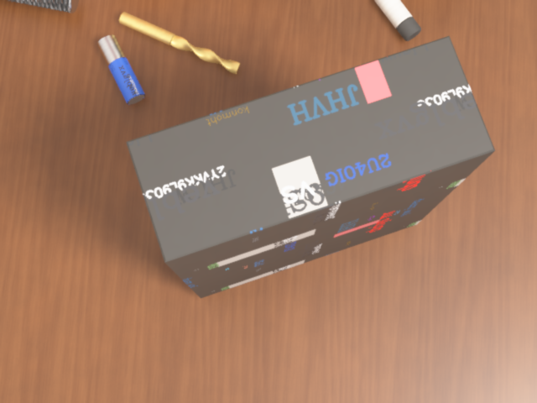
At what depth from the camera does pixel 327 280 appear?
1.978 ft

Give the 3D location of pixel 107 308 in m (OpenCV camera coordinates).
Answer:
(-0.110, 0.073, 0.599)

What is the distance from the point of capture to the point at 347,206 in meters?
0.414

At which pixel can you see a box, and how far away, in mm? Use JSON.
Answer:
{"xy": [310, 167], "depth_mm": 397}

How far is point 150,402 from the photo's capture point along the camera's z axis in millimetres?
588

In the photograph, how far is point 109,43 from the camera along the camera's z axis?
0.620 m

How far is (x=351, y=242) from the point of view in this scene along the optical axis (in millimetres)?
577

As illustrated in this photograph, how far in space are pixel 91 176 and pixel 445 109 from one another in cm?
29.9

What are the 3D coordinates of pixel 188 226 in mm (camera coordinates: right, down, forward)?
(-36, 11, 392)

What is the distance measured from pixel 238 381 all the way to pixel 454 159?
261 millimetres

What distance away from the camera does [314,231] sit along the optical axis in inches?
18.05

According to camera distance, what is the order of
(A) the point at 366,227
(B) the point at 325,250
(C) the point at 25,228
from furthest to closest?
(C) the point at 25,228 → (B) the point at 325,250 → (A) the point at 366,227

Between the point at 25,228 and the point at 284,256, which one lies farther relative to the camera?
the point at 25,228

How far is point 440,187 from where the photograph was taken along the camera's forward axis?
46.0cm

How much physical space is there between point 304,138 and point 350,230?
0.123m

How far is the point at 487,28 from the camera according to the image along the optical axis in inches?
25.08

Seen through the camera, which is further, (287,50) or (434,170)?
(287,50)

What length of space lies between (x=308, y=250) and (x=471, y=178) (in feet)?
0.493
